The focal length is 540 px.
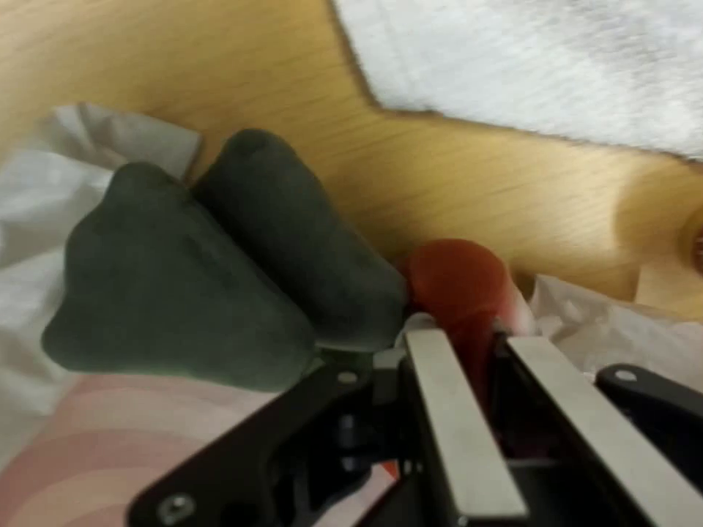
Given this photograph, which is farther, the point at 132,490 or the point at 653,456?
the point at 132,490

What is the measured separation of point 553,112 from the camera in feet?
0.696

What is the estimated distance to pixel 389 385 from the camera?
124mm

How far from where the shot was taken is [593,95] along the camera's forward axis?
211 millimetres

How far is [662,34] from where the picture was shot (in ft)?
0.673

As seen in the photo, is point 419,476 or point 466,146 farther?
point 466,146

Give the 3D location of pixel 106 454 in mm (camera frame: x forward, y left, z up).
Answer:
(264, 121, -94)

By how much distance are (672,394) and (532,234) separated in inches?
4.87

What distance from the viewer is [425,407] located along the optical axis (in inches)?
3.89

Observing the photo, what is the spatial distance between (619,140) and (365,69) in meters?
0.106

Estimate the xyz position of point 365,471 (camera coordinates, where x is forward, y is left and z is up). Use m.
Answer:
(0.119, -0.003, -0.046)

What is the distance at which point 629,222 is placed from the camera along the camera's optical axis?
230 millimetres

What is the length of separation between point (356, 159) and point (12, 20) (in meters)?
0.145

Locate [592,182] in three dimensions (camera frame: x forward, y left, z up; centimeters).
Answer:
(22.5, -10.0, 3.4)

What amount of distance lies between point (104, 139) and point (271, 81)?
0.071 m

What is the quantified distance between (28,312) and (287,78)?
15.1 cm

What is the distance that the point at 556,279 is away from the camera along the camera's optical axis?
0.782 ft

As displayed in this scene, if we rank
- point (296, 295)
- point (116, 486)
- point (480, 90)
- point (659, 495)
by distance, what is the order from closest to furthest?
1. point (659, 495)
2. point (296, 295)
3. point (480, 90)
4. point (116, 486)

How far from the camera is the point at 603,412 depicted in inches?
3.93

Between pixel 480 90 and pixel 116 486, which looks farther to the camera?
pixel 116 486

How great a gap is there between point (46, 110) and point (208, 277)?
0.123 meters

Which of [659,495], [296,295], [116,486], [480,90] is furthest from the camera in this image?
[116,486]

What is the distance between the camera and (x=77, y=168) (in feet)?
0.703
